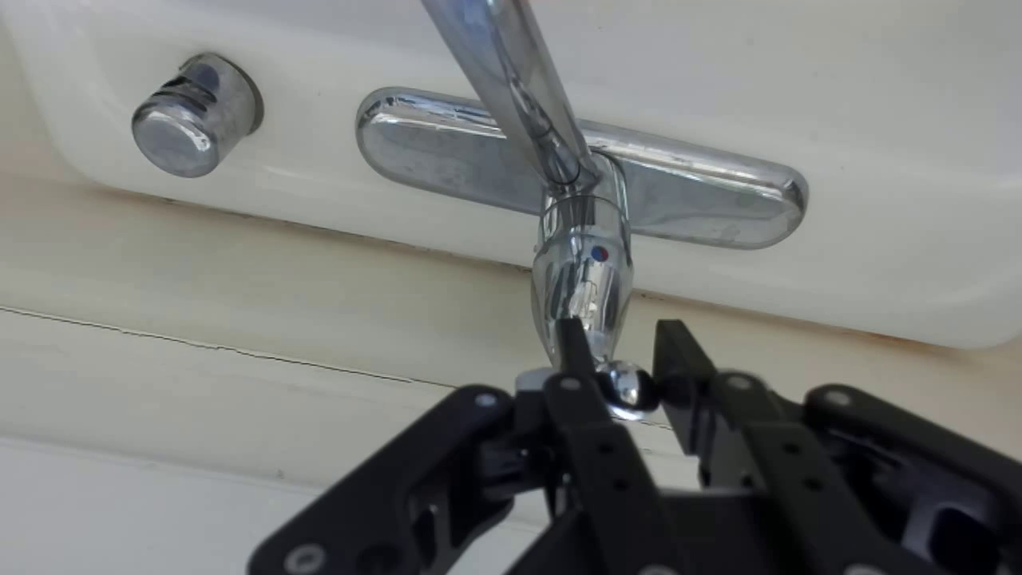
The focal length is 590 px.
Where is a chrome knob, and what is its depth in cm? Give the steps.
Location: (192, 115)
Edges: (151, 162), (245, 72)
Size in pixels = √((245 - 151)² + (162 - 72)²) = 130 px
Physical size ≈ 6.8 cm
Distance from the camera = focal length × physical size / size in pixels = 590 × 6.8 / 130 = 30.9 cm
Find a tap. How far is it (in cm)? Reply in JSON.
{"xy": [588, 267], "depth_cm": 25.0}
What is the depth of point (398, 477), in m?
0.096
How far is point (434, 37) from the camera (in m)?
0.308
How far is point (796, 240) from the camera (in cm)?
36.8
